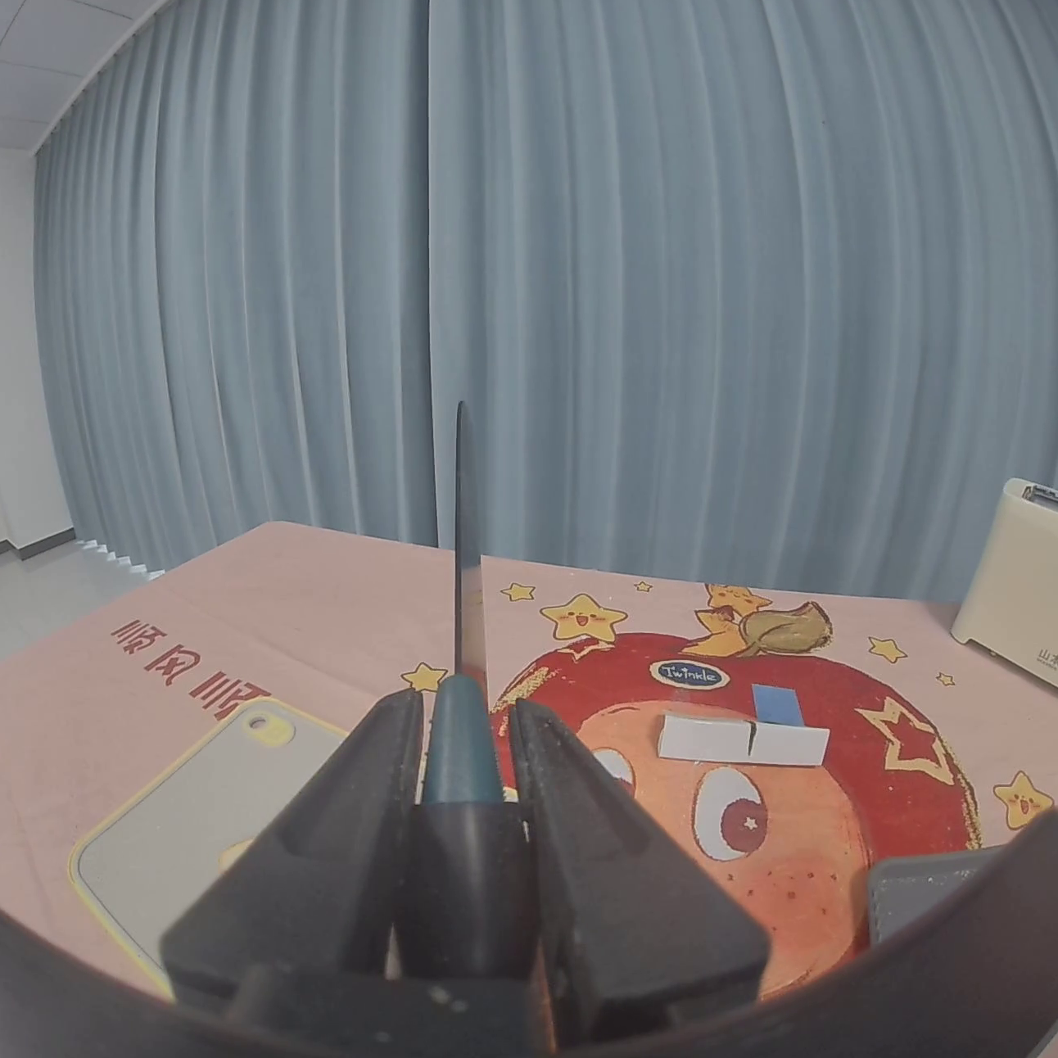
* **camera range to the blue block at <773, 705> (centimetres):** 26.3
